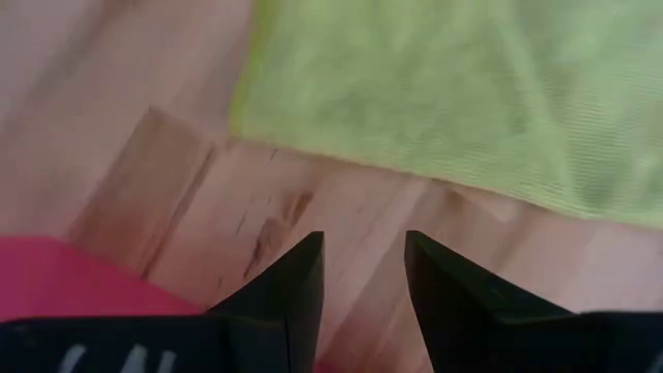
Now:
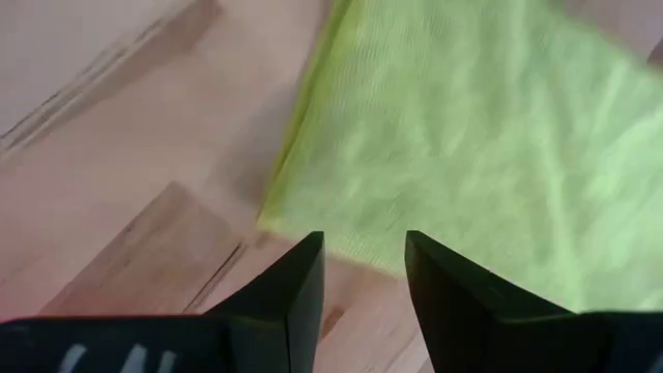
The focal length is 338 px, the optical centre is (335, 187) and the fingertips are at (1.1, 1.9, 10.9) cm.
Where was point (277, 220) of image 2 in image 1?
[243, 125]
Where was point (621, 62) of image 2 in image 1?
out of view
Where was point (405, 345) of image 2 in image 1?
[377, 217]
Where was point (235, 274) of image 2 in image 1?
[212, 175]
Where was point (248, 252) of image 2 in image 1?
[220, 156]
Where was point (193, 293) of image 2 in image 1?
[178, 199]
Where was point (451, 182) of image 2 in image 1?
[405, 74]
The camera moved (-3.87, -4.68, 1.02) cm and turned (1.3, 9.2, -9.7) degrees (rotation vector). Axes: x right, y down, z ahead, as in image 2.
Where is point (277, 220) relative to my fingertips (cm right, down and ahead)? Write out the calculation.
Same point in image 1: (243, 125)
Lens distortion: small
Corrected for the turn = (243, 125) rotated by (-1.3, -9.2, 9.7) degrees = (194, 110)
Parallax in y = 110 − 220 = -110 px
Pixels from centre = 110 − 187 = -77 px
Depth = (focal length × move down − pixels from centre × move ahead) / parallax = (338 × (-4.68) − (-77) × 1.02) / (-110) = (-1581.84 − (-78.54)) / (-110) = -1503.3 / (-110) = 13.7 cm
Right of the camera = (x − centre x) × depth / focal length = (277 − 335) × 13.7 / 338 = -2.4 cm
Down from the camera = (y − centre y) × depth / focal length = (220 − 187) × 13.7 / 338 = 1.3 cm
From the fingertips = (right, down, depth) − fingertips = (-2.4, 1.3, 13.7) − (1.1, 1.9, 10.9) = (-3.5, -0.6, 2.8) cm
Would the fingertips close on that exact spot? no
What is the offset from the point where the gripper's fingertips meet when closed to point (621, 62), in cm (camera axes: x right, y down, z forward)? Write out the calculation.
Same point in image 1: out of view, so can't triangulate
Depth ≈ 18.6 cm
Right of the camera ≈ 15.9 cm
Down from the camera ≈ -7.0 cm
From the fingertips = (right, down, depth) − fingertips = (15.9, -7.0, 18.6) − (1.1, 1.9, 10.9) = (14.8, -8.9, 7.7) cm
Would the fingertips close on that exact spot? no
